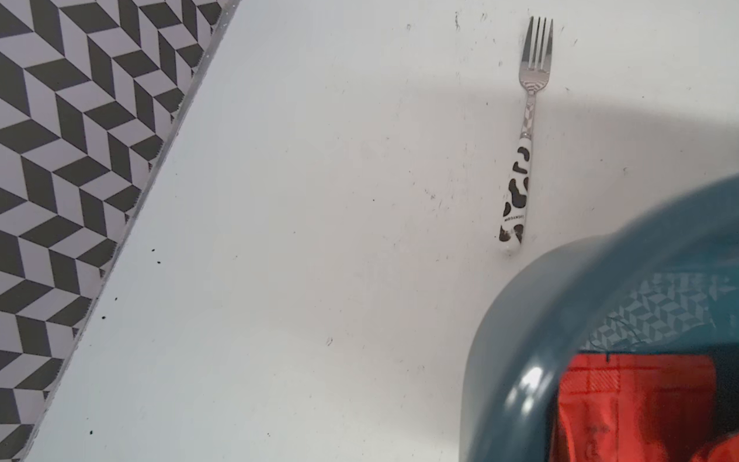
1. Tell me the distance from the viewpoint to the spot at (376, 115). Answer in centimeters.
It's 35.3 centimeters away.
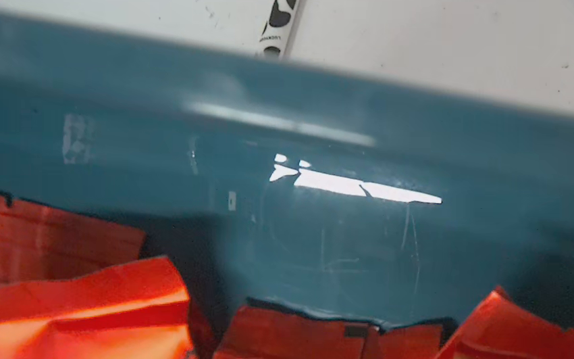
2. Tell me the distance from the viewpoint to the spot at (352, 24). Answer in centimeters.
It's 27.8 centimeters away.
